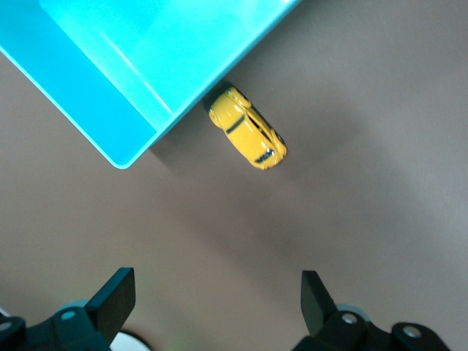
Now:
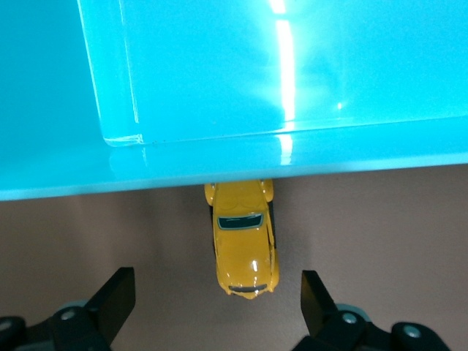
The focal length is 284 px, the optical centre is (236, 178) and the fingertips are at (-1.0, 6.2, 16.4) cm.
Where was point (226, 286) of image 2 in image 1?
[253, 162]
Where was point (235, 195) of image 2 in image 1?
[226, 114]
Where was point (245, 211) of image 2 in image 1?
[235, 118]
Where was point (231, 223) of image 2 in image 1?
[231, 128]
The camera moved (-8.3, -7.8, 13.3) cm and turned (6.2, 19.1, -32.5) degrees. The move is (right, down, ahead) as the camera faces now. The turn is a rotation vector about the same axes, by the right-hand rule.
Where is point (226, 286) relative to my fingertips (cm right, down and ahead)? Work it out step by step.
Match in image 1: (253, 162)
Lens distortion: small
Corrected for the turn = (253, 162) rotated by (-6.2, -19.1, 32.5) degrees = (159, 176)
Shift in y = 176 - 286 = -110 px
Pixels from centre = 176 - 178 = -2 px
Depth = (focal length * move down - pixels from centre * move ahead) / shift = (284 * (-7.8) - (-2) * 13.3) / (-110) = (-2215.2 - (-26.6)) / (-110) = -2188.6 / (-110) = 19.9 cm
Right of the camera = (x - centre x) * depth / focal length = (226 - 236) * 19.9 / 284 = -0.7 cm
Down from the camera = (y - centre y) * depth / focal length = (286 - 178) * 19.9 / 284 = 7.6 cm
From the fingertips = (right, down, depth) - fingertips = (-0.7, 7.6, 19.9) - (-1.0, 6.2, 16.4) = (0.3, 1.4, 3.5) cm
Would closing now pinch that exact spot? no
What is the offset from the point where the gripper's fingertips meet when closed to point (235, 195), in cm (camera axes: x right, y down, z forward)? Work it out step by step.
Match in image 1: (226, 114)
Lens distortion: small
Corrected for the turn = (226, 114) rotated by (-6.2, -19.1, 32.5) degrees = (163, 120)
Shift in y = 120 - 195 = -75 px
Pixels from centre = 120 - 178 = -58 px
Depth = (focal length * move down - pixels from centre * move ahead) / shift = (284 * (-7.8) - (-58) * 13.3) / (-75) = (-2215.2 - (-771.4)) / (-75) = -1443.8 / (-75) = 19.3 cm
Right of the camera = (x - centre x) * depth / focal length = (235 - 236) * 19.3 / 284 = -0.1 cm
Down from the camera = (y - centre y) * depth / focal length = (195 - 178) * 19.3 / 284 = 1.2 cm
From the fingertips = (right, down, depth) - fingertips = (-0.1, 1.2, 19.3) - (-1.0, 6.2, 16.4) = (0.9, -5.0, 2.9) cm
Would closing now pinch that exact spot? no
